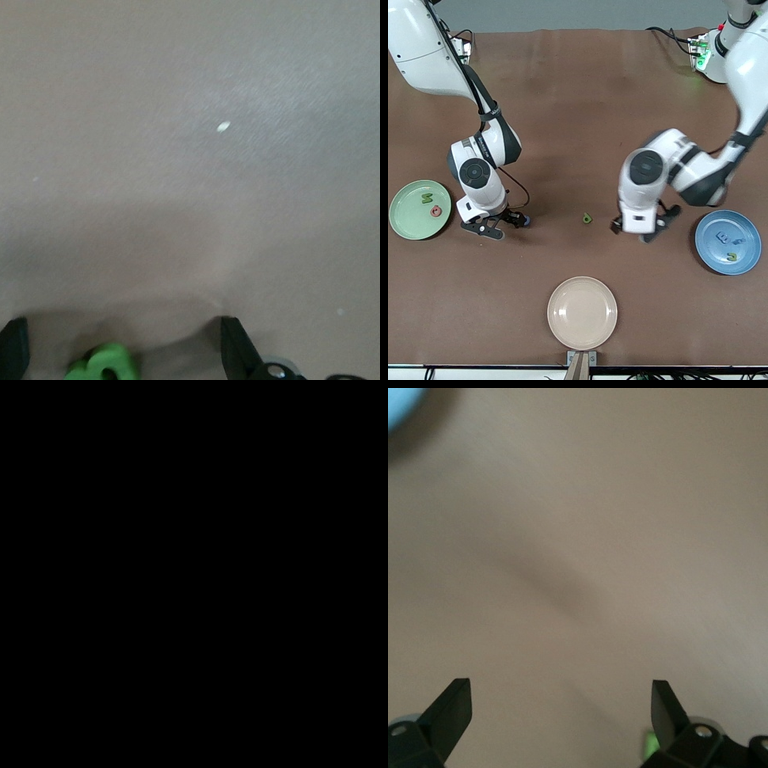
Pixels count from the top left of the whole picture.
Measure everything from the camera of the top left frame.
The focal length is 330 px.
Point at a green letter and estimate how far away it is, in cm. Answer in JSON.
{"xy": [100, 378], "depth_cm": 13.9}
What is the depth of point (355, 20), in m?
0.140
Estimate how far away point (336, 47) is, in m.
0.141
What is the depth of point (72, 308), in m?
0.145
